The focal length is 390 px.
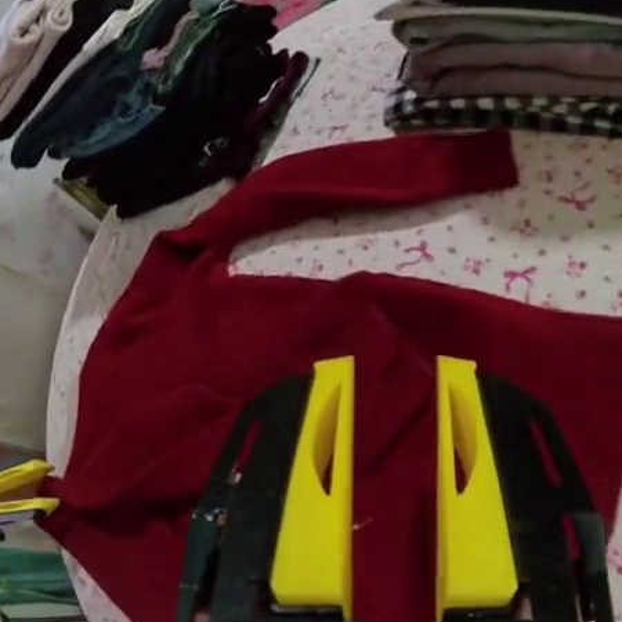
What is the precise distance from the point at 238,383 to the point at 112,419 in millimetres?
229

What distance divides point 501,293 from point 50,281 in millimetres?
2092

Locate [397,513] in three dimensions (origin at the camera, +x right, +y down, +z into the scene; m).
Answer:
(0.054, 0.132, 0.227)

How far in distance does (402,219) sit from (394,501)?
241 millimetres

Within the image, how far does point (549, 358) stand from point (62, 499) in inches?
22.65

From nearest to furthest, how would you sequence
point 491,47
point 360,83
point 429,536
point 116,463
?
point 429,536, point 491,47, point 116,463, point 360,83

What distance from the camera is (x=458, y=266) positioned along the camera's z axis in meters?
0.294

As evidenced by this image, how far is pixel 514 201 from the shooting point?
29.0cm

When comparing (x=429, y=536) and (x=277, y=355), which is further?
(x=277, y=355)

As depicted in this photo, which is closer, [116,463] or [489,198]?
[489,198]

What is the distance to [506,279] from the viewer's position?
0.265m

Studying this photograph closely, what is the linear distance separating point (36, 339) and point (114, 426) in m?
1.727

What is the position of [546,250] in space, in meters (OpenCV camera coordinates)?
(0.173, -0.050, 0.256)

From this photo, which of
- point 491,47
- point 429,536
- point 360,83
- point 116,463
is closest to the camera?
point 429,536

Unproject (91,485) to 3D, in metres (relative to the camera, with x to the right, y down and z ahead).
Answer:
(-0.276, 0.198, 0.410)

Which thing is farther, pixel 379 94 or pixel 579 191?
pixel 379 94

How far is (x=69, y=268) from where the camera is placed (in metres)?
1.829

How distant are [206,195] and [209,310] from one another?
23.8 centimetres

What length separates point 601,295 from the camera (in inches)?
8.62

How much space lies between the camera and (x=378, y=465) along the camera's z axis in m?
0.250

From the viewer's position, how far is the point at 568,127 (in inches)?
11.15

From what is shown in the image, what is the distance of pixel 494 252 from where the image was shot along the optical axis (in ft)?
0.920

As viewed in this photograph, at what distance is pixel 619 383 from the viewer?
0.604 ft
